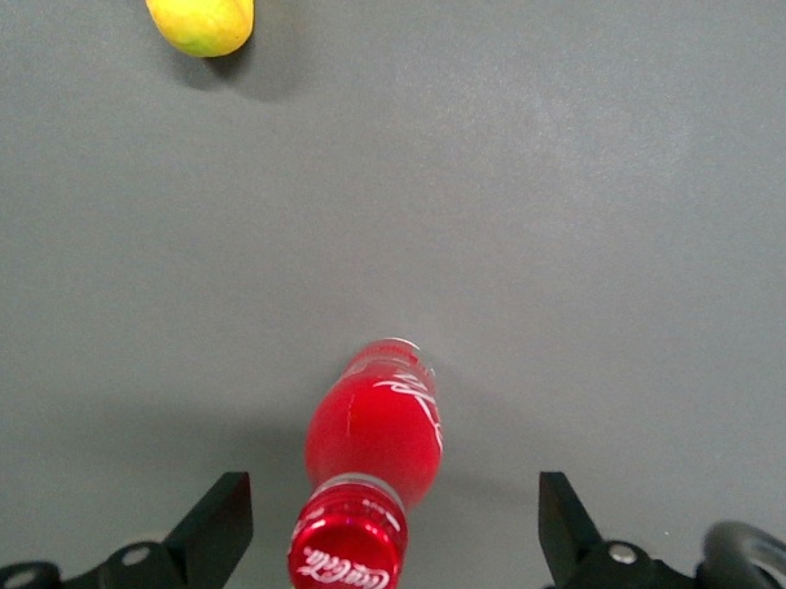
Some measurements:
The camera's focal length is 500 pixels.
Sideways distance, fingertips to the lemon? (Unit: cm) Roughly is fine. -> I'd say 10 centimetres to the left.
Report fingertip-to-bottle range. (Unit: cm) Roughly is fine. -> The gap is 2 centimetres.
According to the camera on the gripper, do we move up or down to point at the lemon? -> Up in the wrist-cam view.
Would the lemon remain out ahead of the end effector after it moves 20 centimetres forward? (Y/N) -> N
